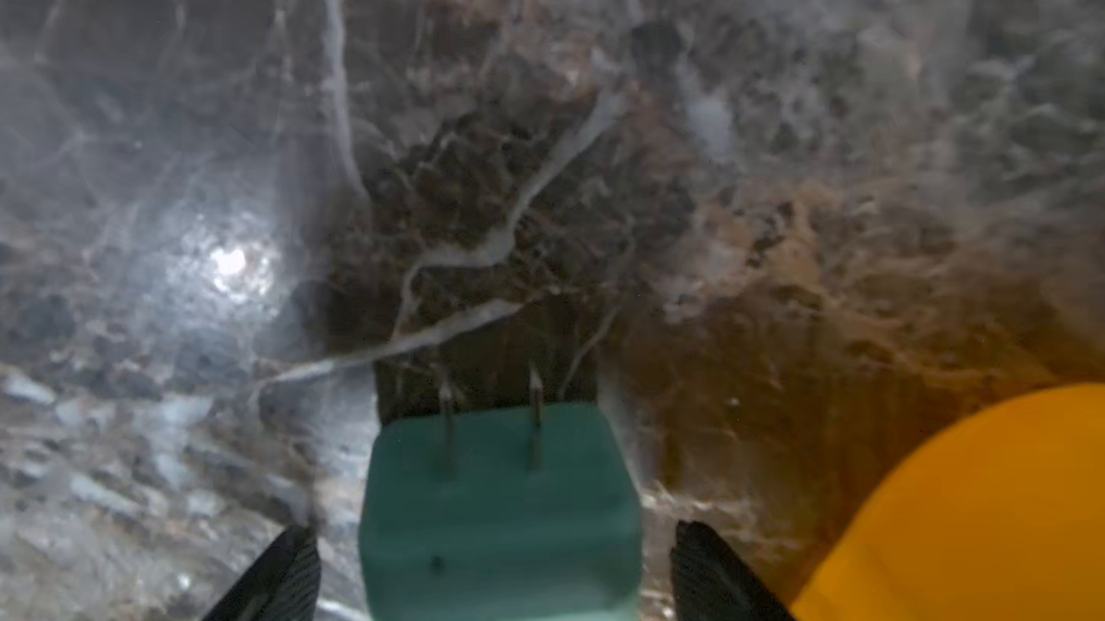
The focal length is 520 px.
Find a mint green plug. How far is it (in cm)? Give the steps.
Position in the image: (498, 549)
Opposite edges: (359, 550), (642, 550)
Apparent span = 642 − 359 = 283 px
Actual span ≈ 4.0 cm
Depth = focal length × actual span / apparent span = 520 × 4.0 / 283 = 7.3 cm
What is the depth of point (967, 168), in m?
0.08
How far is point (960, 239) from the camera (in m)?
0.09
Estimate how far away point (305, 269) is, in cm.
8.1
